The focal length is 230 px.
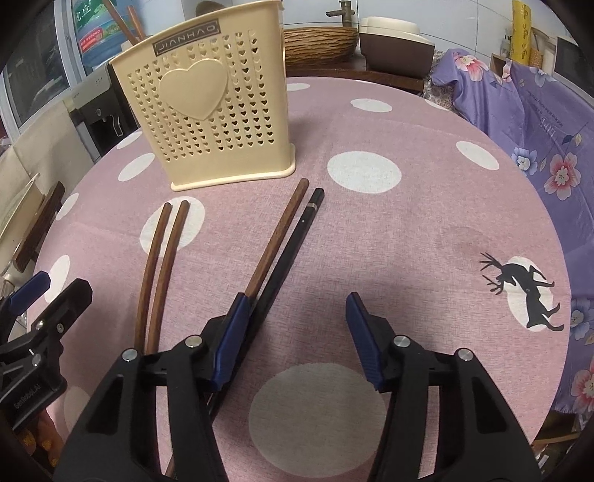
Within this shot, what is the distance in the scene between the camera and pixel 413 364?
6.2 cm

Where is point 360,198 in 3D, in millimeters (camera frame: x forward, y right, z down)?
(180, 51, -34)

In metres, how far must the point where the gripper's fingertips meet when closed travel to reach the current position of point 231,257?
0.06

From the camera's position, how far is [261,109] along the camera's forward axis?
0.500 feet

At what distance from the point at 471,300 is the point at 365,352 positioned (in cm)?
9.5

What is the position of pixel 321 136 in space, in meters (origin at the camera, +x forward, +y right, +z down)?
(0.250, 0.028, -0.123)

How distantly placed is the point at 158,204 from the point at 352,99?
0.34 meters

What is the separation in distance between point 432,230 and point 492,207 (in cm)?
9.5

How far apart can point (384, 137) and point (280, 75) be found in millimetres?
161

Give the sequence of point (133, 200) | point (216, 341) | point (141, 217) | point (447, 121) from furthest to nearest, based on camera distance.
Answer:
point (447, 121) > point (133, 200) > point (141, 217) > point (216, 341)

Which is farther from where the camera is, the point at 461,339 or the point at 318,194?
the point at 318,194

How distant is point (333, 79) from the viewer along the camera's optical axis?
44.0cm

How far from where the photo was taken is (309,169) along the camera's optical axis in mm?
209

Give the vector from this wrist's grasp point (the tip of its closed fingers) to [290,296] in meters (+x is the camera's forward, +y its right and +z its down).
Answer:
(0.005, -0.005, -0.003)

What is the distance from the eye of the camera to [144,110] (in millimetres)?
137

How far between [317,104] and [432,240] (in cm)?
28.9

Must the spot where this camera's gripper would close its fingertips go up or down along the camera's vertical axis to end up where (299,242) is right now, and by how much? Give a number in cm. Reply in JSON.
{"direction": "up", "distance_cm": 3.5}

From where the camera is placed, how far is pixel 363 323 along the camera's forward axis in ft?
0.29

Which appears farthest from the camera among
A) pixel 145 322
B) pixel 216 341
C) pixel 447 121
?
pixel 447 121

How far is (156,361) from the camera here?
0.07 metres

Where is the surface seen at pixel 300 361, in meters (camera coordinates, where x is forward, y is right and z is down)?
(0.109, 0.002, 0.065)

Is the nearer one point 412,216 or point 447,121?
point 412,216

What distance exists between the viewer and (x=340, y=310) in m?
0.13

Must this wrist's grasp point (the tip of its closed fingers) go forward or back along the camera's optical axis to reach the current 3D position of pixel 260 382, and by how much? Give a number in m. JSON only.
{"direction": "back", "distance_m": 0.026}

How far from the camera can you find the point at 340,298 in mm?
130

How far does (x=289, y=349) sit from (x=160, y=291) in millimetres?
97

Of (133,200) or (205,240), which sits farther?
(133,200)
